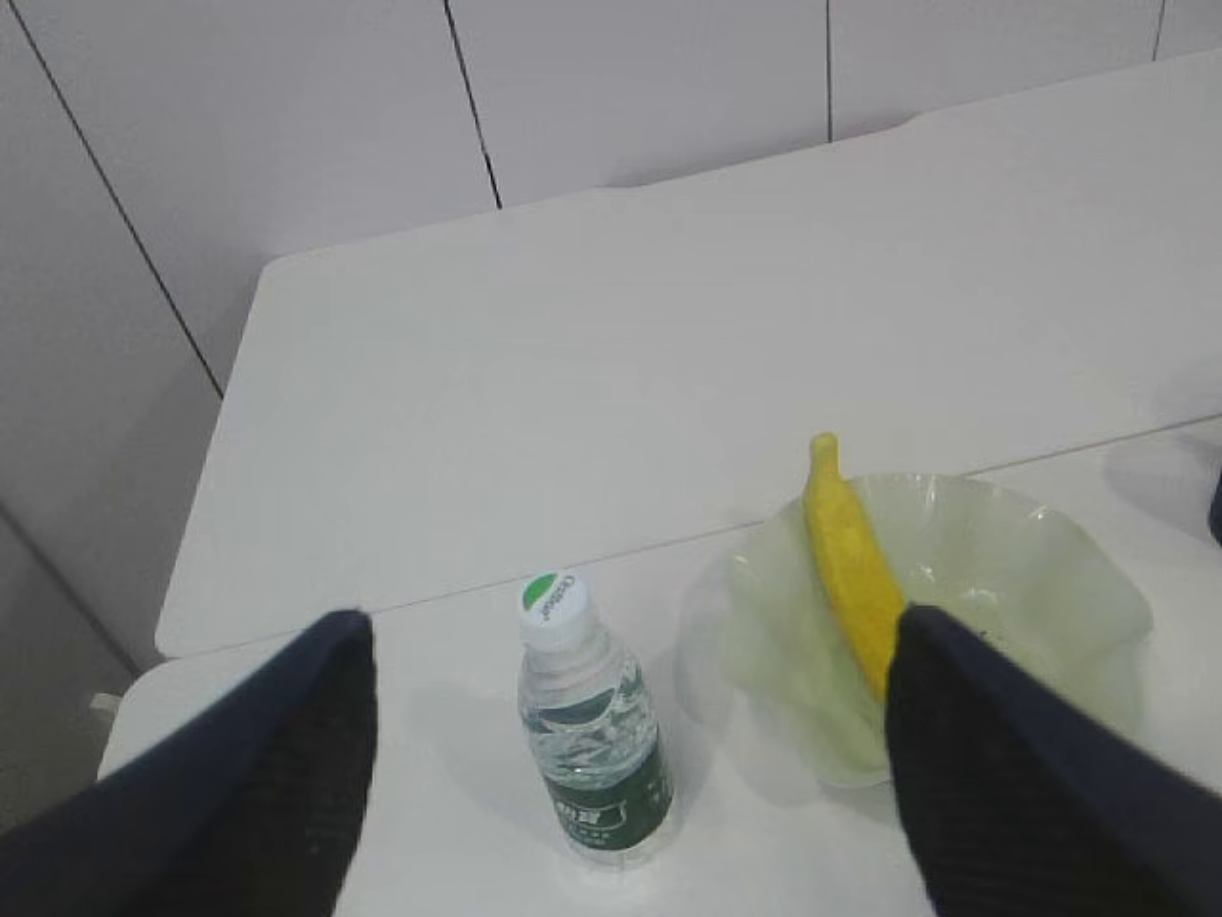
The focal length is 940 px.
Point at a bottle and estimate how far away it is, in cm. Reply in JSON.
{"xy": [583, 698], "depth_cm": 40.0}
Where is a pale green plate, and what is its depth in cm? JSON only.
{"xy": [974, 549], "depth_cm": 56.7}
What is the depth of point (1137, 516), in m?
0.604
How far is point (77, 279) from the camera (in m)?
1.073
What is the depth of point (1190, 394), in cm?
68.4
